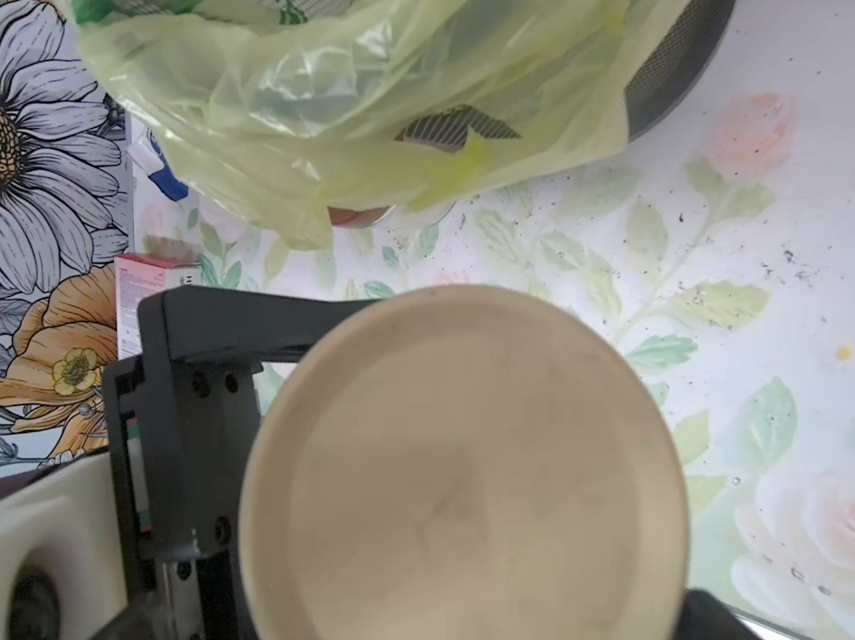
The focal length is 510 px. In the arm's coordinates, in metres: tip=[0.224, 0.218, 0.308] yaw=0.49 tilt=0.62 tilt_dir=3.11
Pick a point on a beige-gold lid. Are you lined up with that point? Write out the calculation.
Beige-gold lid: at (465, 507)
Going straight down, the gripper lands at: (422, 613)
Error right in the image: about 0.005 m
Error up in the image: about 0.018 m
Image right, in the arm's axes = (cos(yaw), sin(yaw)) = (cos(0.49), sin(0.49)) = (0.882, 0.471)
Image up, in the arm's axes = (-sin(yaw), cos(yaw)) = (-0.471, 0.882)
Move = error right * image right + error up * image up = 0.005 * (0.882, 0.471) + 0.018 * (-0.471, 0.882) = (-0.004, 0.018) m
Target = tip + move = (0.224, 0.218) + (-0.004, 0.018) = (0.220, 0.236) m
Distance to move = sqrt((-0.004)^2 + 0.018^2) = 0.018 m
Lined up (within 0.02 m)? 0.018 < 0.02, so yes
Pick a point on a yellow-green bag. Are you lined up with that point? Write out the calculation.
Yellow-green bag: at (486, 64)
Going straight down, the gripper lands at: (422, 613)
Error right in the image: about -0.007 m, ignoring height (the point only appears right of the landing spot because of the viewpoint)
Error up in the image: about 0.098 m
Image right, in the arm's axes = (cos(yaw), sin(yaw)) = (cos(0.49), sin(0.49)) = (0.882, 0.471)
Image up, in the arm's axes = (-sin(yaw), cos(yaw)) = (-0.471, 0.882)
Move = error right * image right + error up * image up = -0.007 * (0.882, 0.471) + 0.098 * (-0.471, 0.882) = (-0.052, 0.083) m
Target = tip + move = (0.224, 0.218) + (-0.052, 0.083) = (0.172, 0.301) m
Distance to move = sqrt((-0.052)^2 + 0.083^2) = 0.098 m
Lined up (within 0.02 m)? 0.098 >= 0.02, so no
